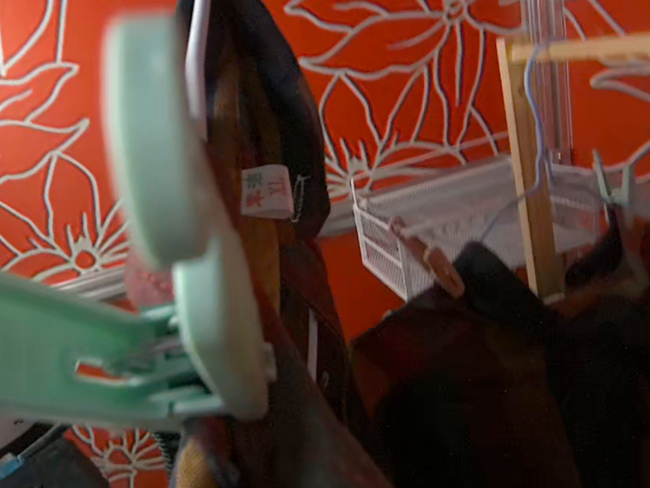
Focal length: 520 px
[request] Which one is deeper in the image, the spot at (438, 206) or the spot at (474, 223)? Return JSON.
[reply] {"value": "spot at (438, 206)"}
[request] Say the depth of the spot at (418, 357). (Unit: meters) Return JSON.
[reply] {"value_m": 0.449}
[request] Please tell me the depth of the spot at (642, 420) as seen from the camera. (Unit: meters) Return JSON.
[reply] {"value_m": 0.539}
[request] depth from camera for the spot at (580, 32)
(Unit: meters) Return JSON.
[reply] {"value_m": 0.753}
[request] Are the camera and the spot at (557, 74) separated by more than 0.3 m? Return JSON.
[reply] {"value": true}
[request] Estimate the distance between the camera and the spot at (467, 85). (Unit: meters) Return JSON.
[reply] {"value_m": 0.792}
